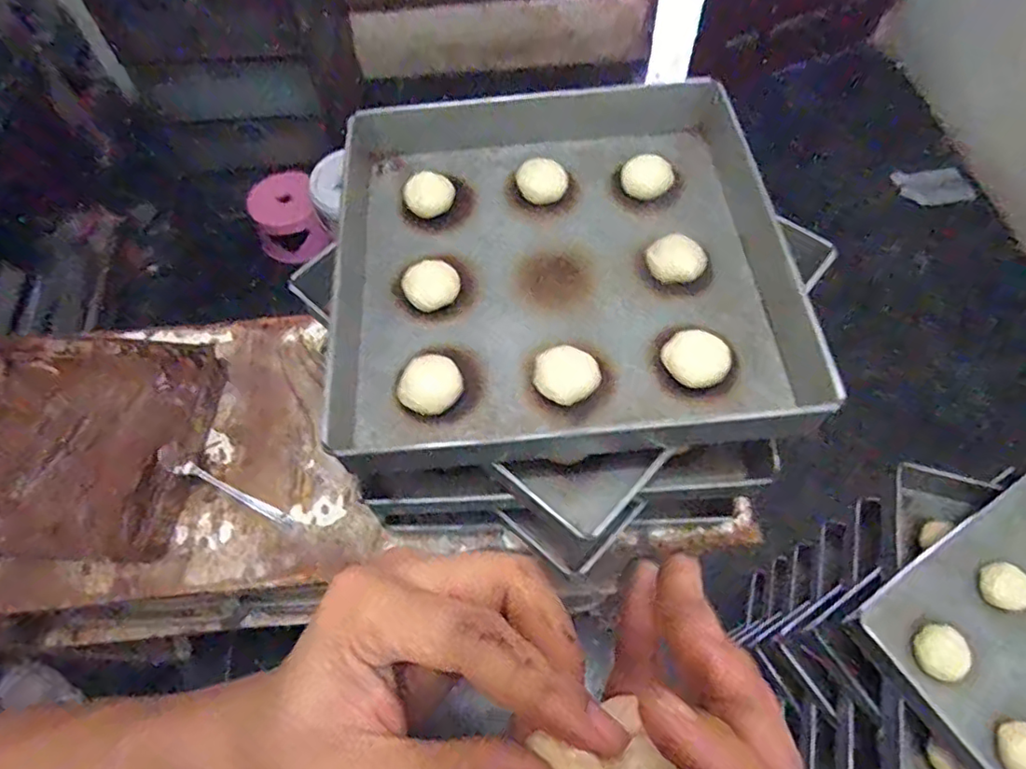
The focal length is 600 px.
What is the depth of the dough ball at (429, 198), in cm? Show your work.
Edges: (402, 195), (456, 195)
Physical size ≈ 5.8 cm
Size in the image = 456 − 402 = 54 px
Distance from the camera = focal length × physical size / size in the image = 600 × 5.8 / 54 = 64.4 cm
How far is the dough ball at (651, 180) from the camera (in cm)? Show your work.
Edges: (619, 177), (676, 177)
Physical size ≈ 6.2 cm
Size in the image = 676 − 619 = 57 px
Distance from the camera = focal length × physical size / size in the image = 600 × 6.2 / 57 = 65.3 cm
